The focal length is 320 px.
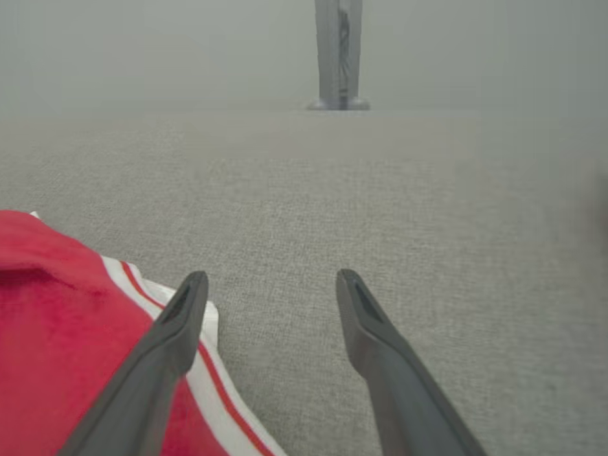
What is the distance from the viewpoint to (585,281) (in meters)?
0.164

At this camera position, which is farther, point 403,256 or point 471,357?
point 403,256

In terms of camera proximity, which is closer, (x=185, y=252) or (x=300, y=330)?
(x=300, y=330)

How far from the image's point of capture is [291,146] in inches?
10.67

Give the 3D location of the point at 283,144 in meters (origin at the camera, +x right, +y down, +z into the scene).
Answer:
(-0.018, -0.071, 0.276)

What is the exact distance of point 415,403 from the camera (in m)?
0.062

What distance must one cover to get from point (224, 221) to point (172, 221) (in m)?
0.037

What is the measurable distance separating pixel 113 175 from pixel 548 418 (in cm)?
31.1

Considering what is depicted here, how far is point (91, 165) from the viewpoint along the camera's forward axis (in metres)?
0.276

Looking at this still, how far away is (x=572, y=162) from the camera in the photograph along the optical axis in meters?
0.233

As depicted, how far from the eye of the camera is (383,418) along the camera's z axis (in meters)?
0.067

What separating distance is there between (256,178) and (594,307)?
0.202 meters

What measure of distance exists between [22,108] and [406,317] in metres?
1.013

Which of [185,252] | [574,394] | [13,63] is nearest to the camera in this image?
[574,394]

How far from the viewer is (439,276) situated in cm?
16.9

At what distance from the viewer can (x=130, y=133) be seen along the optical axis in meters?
0.323

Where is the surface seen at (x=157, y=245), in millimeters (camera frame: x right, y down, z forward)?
(-93, 11, 194)

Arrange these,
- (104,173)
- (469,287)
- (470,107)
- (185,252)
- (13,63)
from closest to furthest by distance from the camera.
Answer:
(469,287), (185,252), (104,173), (470,107), (13,63)

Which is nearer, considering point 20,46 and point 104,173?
point 104,173

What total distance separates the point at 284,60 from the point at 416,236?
0.489 m

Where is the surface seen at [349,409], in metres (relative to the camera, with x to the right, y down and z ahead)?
(0.018, 0.073, 0.126)

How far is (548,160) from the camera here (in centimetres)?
23.7

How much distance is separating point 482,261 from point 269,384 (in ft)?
0.409
